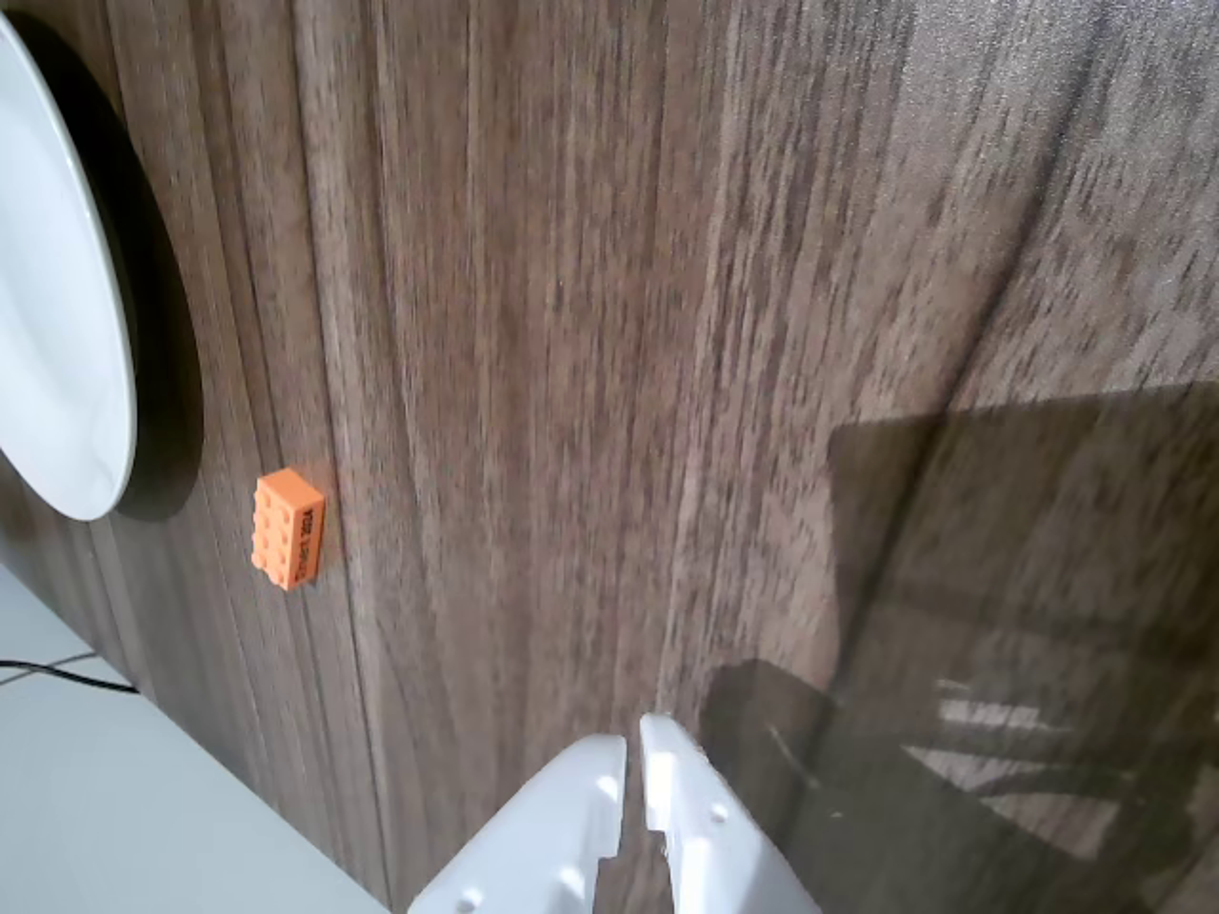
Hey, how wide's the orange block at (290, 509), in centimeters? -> Maybe 2.1 centimeters.
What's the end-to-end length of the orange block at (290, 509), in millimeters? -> 38 millimeters.
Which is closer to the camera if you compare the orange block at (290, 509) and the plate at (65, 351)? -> The orange block is nearer.
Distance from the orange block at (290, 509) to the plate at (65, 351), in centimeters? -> About 15.1 centimeters apart.
